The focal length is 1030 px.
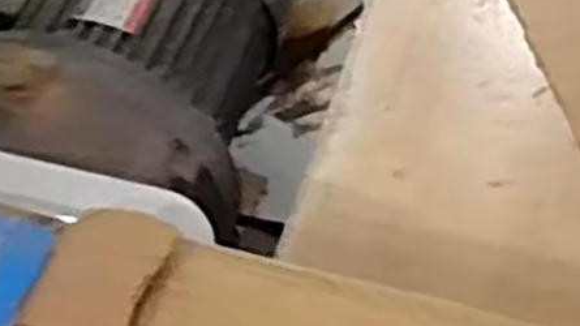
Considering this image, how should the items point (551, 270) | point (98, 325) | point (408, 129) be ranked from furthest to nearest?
1. point (408, 129)
2. point (551, 270)
3. point (98, 325)

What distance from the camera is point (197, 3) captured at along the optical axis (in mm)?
838

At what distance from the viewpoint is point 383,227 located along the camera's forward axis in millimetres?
727

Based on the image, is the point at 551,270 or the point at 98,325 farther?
the point at 551,270

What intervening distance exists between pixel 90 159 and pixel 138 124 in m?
0.058

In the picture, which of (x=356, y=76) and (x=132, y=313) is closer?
(x=132, y=313)

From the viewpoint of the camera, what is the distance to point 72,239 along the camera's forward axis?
54.9 centimetres

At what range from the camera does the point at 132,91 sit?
2.407 feet

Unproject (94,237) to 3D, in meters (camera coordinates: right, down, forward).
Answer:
(-0.102, 0.039, 0.550)

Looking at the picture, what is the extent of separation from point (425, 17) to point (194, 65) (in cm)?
20.3

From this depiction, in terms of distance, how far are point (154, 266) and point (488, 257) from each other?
0.859ft

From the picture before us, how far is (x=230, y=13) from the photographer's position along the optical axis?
86.5cm

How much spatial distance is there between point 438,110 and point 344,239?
0.535 ft

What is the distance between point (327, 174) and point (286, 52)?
37.8cm

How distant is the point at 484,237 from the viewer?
0.721 meters

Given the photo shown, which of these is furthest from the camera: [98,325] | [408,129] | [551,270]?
[408,129]

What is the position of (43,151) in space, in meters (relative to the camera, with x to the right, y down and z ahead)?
(-0.154, -0.007, 0.660)

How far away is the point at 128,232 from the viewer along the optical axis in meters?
0.555

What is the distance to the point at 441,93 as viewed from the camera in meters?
0.831

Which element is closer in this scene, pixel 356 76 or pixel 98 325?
pixel 98 325

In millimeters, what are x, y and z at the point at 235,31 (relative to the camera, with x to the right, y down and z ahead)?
(-45, -109, 869)

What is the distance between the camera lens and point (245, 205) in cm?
98.4

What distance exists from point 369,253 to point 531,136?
181 mm
